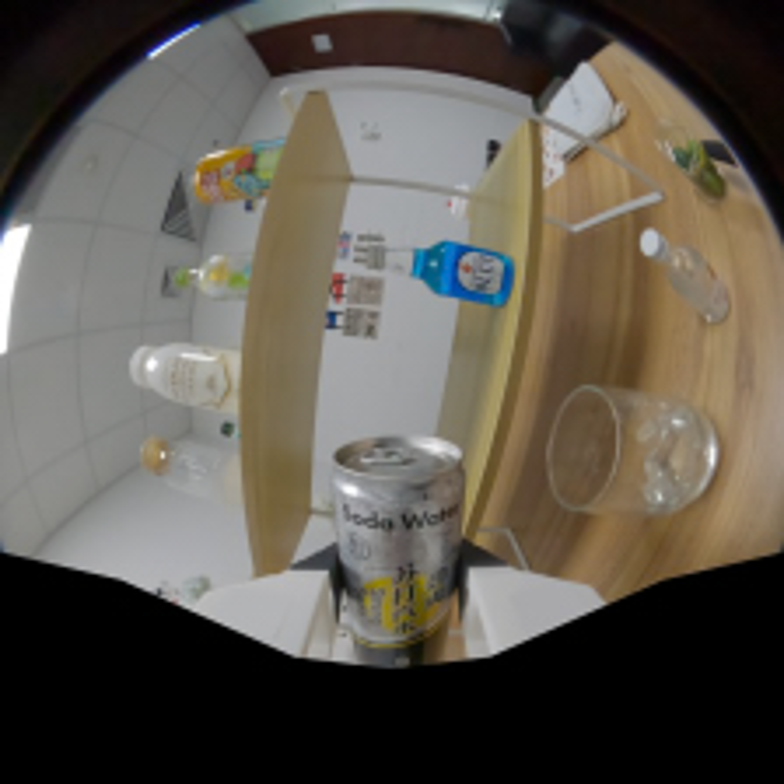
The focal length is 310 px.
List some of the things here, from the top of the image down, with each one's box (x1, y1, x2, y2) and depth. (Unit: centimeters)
- wooden shelf: [242, 94, 350, 578], 21.9 cm
- wooden shelf: [438, 122, 542, 539], 22.4 cm
- blue bottle: [382, 242, 514, 308], 18.3 cm
- small clear glass bottle: [172, 256, 252, 301], 18.8 cm
- white bottle: [130, 343, 242, 413], 19.8 cm
- small clear glass bottle: [140, 438, 242, 508], 22.8 cm

